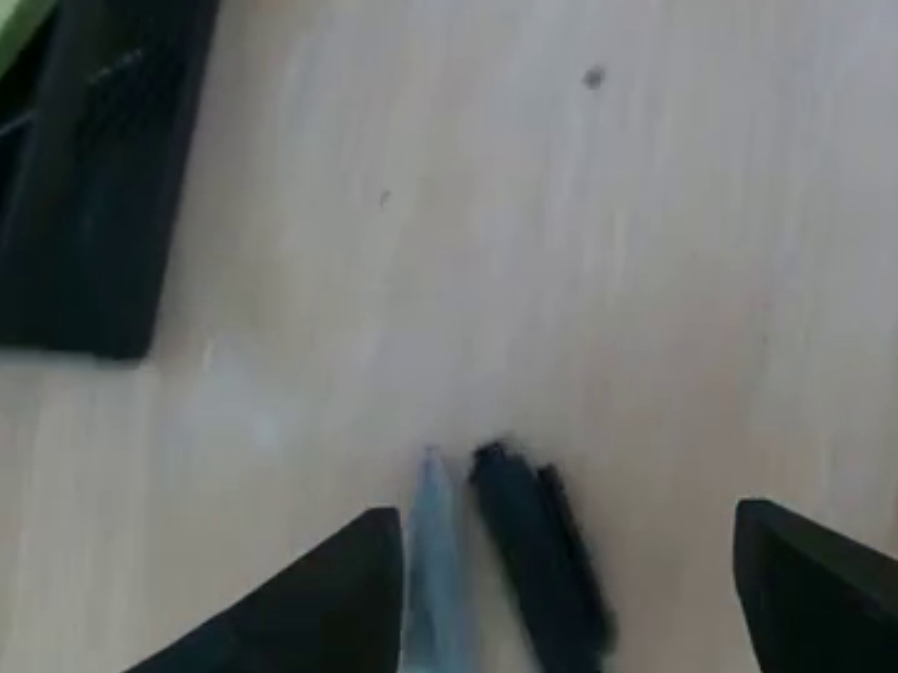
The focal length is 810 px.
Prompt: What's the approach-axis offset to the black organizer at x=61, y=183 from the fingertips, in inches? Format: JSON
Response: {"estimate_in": 0.9}

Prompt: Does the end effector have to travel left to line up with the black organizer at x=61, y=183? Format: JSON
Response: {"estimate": true}

